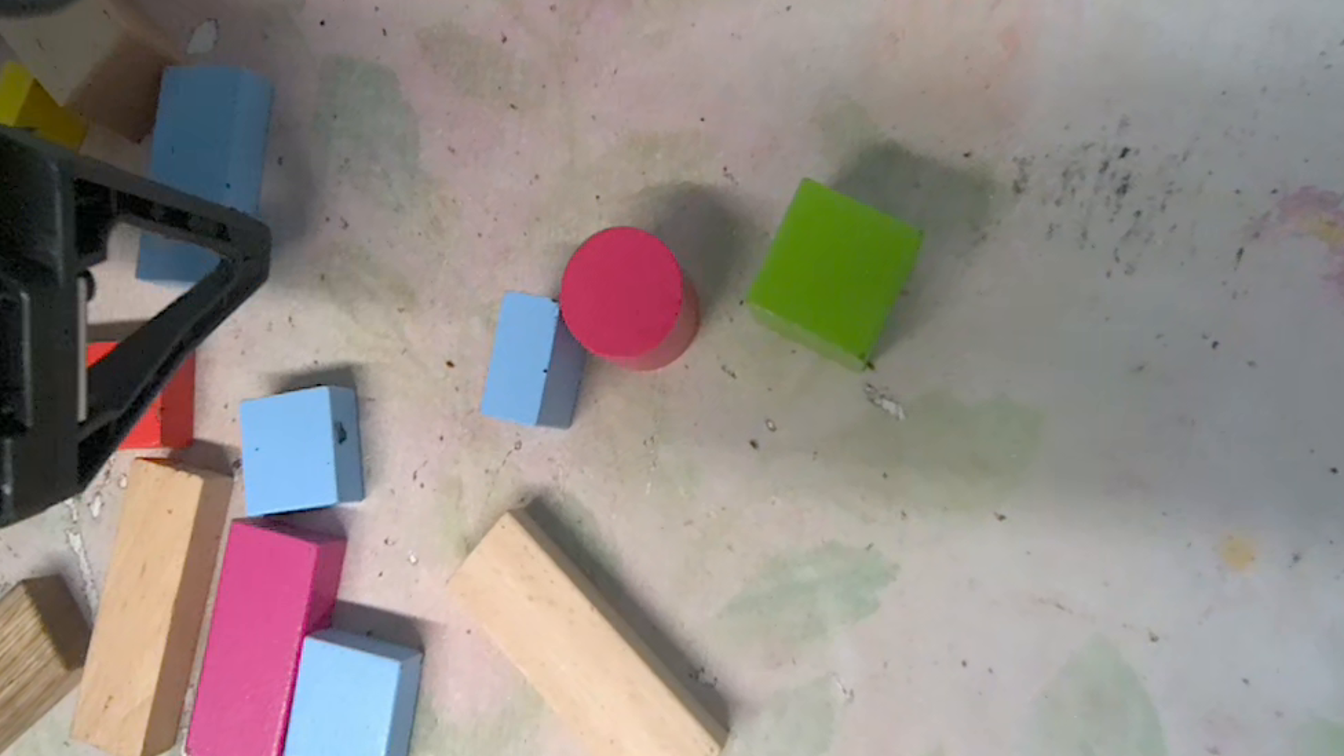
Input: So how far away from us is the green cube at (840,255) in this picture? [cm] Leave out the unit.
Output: 20.7
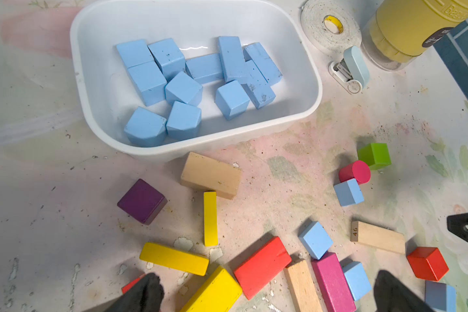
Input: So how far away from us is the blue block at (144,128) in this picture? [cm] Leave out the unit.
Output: 22.3
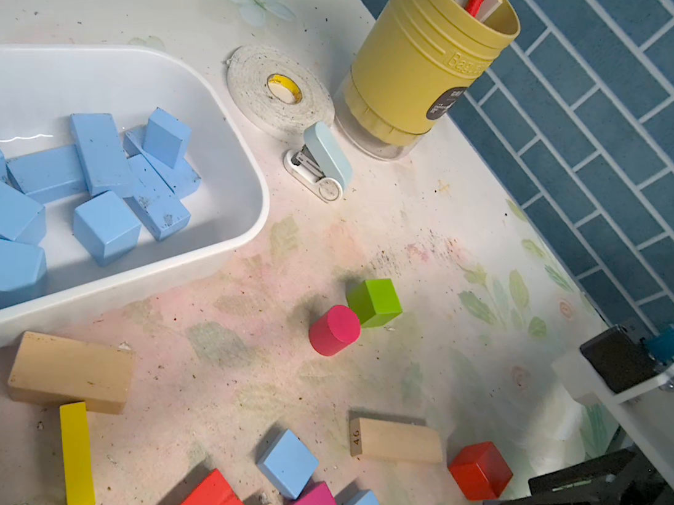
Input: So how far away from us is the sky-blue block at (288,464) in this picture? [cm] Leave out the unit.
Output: 26.9
